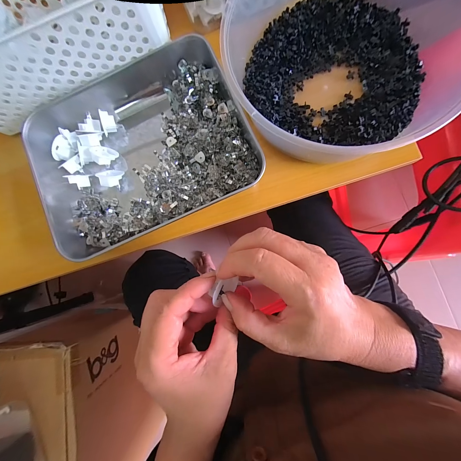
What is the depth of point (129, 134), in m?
0.25
